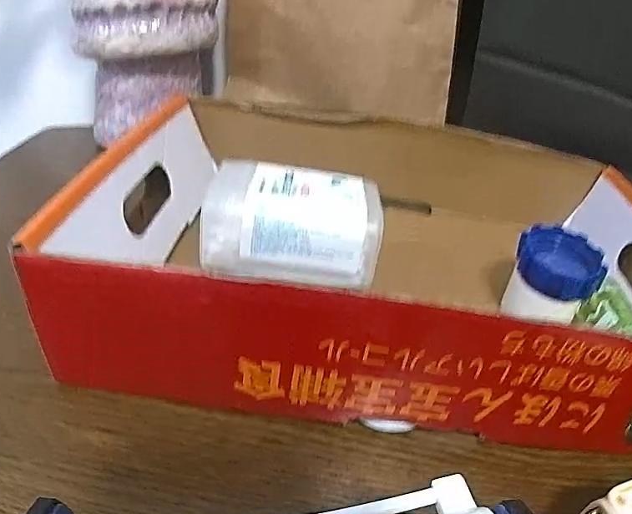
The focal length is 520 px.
Query: Check the photo: how much farther is the point at (x=303, y=26) than the point at (x=27, y=344) (m)? Number only.
Result: 0.195
Query: Estimate the distance from the camera to the point at (x=342, y=257). (Unit: m) Number only.
Result: 0.235
Query: By what amount is the point at (x=36, y=84) deeper than the point at (x=434, y=401) (m)? Number only.
Result: 0.337
Query: Is the point at (x=36, y=18) further back in the scene than the point at (x=523, y=104)? Write 1 for yes and 0 for no.
Result: 1
Query: Judging from the image, how far is the point at (x=523, y=104) from the point at (x=36, y=18) (m)? Number only.
Result: 0.508
